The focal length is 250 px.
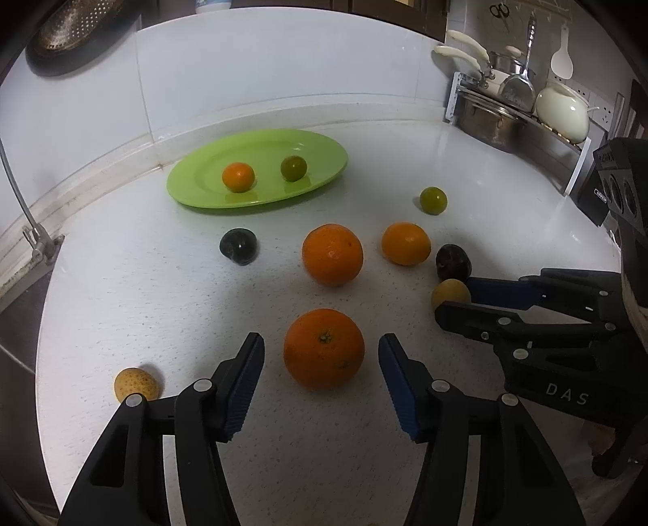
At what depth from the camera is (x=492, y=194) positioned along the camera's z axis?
0.28 meters

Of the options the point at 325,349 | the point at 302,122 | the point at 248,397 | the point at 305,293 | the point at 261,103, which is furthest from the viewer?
the point at 302,122

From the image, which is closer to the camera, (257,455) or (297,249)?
(257,455)

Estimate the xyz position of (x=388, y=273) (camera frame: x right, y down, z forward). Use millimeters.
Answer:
(49, -1, 178)

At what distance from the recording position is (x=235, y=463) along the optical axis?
3.71 inches

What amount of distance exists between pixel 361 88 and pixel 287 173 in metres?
0.35

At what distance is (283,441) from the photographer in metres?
0.10

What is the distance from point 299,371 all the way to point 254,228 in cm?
14.0

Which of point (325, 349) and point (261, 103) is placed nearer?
point (325, 349)

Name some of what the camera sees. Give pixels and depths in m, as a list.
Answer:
- small orange fruit [238, 177]: 0.221 m
- small green fruit [293, 168]: 0.238 m
- speckled yellow fruit [135, 384]: 0.097 m
- big orange [324, 348]: 0.106 m
- smaller orange fruit [406, 243]: 0.165 m
- green plate [324, 149]: 0.291 m

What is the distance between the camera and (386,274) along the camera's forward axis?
0.18 m

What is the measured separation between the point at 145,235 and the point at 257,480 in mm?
233

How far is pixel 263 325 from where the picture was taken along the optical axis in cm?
14.9

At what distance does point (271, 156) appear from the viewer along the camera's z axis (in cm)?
29.7

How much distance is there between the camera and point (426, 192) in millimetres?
223

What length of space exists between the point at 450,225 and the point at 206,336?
0.23 m

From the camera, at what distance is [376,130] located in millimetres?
410

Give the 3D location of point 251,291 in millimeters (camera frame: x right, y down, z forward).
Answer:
(-48, 11, 165)
